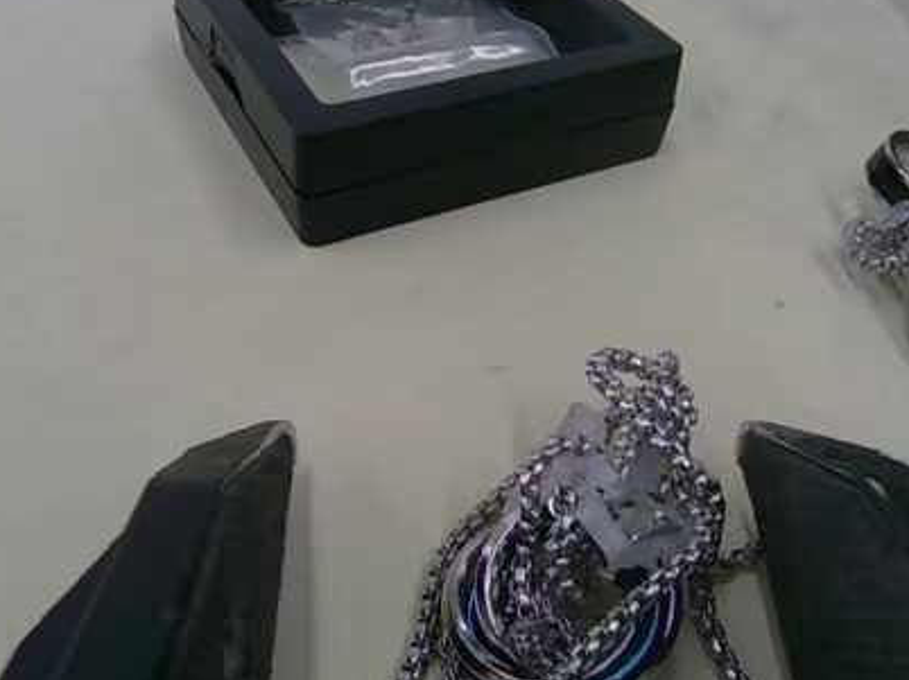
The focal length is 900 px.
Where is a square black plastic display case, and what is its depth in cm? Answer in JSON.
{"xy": [367, 163], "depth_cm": 13.0}
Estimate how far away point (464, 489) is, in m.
0.106
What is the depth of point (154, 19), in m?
0.184
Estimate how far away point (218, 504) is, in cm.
7.0
